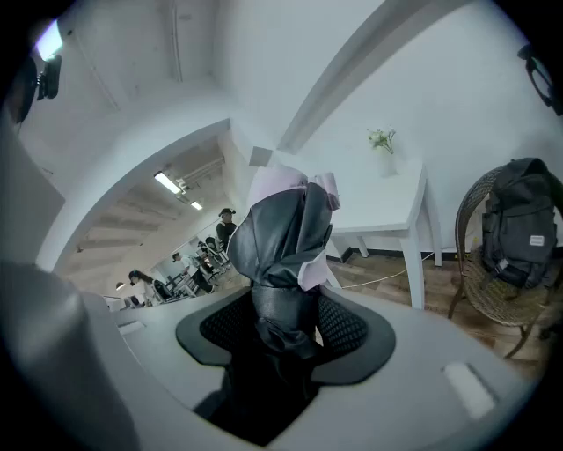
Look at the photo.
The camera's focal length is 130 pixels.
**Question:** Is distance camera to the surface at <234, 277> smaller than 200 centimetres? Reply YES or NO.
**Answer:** NO

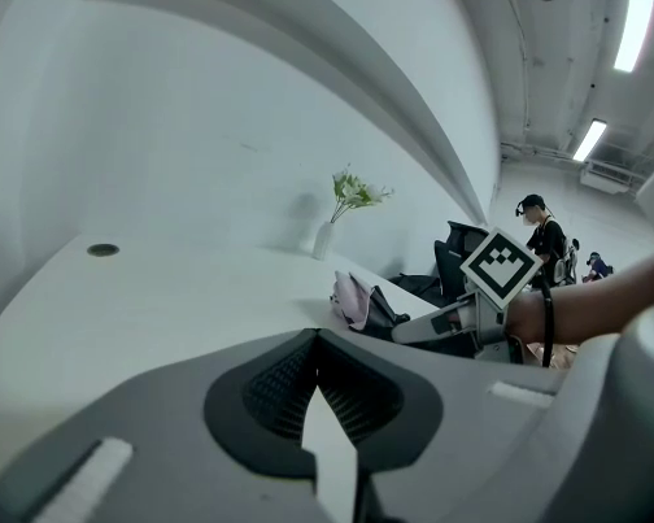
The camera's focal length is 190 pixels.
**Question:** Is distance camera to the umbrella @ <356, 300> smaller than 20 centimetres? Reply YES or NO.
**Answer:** NO

